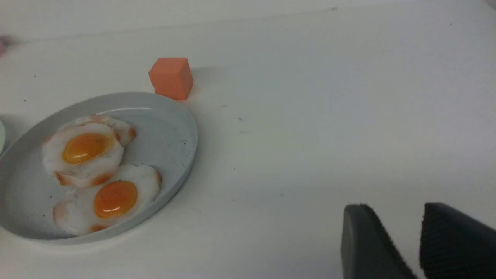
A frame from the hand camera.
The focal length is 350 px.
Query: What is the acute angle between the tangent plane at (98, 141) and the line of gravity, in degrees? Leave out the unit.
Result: 77
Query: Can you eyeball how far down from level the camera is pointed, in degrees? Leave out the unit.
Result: 43
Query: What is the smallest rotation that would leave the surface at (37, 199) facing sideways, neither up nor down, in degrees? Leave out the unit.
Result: 87
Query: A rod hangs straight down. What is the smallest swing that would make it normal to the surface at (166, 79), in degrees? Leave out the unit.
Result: 88
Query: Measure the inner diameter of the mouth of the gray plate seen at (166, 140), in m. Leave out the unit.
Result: 0.17
